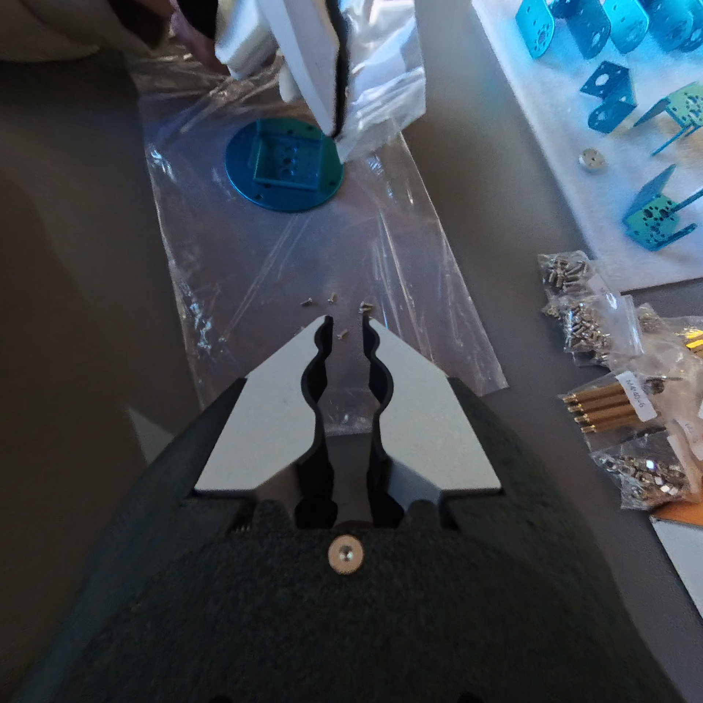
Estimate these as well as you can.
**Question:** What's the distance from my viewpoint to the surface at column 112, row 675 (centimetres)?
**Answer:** Roughly 3.8 centimetres.

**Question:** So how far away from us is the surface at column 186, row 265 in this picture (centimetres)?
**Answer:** Roughly 17.7 centimetres.

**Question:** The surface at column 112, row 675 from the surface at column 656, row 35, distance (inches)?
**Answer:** Roughly 22.0 inches.

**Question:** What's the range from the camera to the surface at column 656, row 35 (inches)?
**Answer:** Roughly 11.7 inches.

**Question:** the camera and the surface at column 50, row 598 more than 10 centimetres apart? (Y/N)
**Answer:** Y.

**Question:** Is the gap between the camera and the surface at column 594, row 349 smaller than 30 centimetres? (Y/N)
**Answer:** Y.

